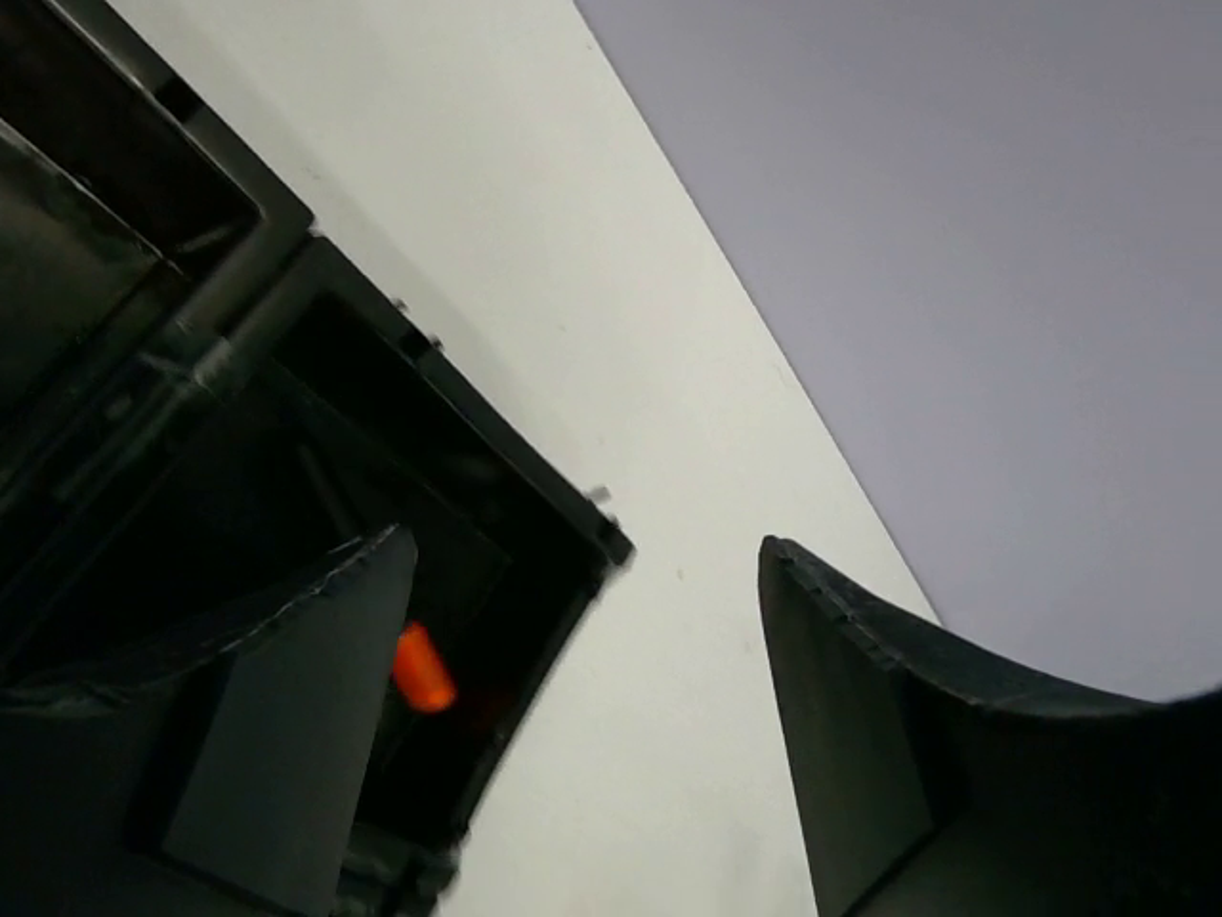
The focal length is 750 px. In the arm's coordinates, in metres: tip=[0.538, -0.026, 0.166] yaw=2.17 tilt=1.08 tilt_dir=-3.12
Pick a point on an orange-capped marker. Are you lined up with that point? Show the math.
Orange-capped marker: at (426, 686)
Where the gripper would land, going straight down: (286, 498)
Gap right in the image ≈ 0.038 m
Gap up in the image ≈ -0.067 m
Image right, in the arm's axes = (cos(yaw), sin(yaw)) = (cos(2.17), sin(2.17)) = (-0.564, 0.826)
Image up, in the arm's axes = (-sin(yaw), cos(yaw)) = (-0.826, -0.564)
Move = gap right × image right + gap up × image up = 0.038 × (-0.564, 0.826) + (-0.067) × (-0.826, -0.564) = (0.034, 0.069) m
New position = tip + move = (0.538, -0.026) + (0.034, 0.069) = (0.572, 0.043) m
Length of the move = √(0.034² + 0.069²) = 0.077 m
Lined up (within 0.02 m)? 0.077 ≥ 0.02, so no
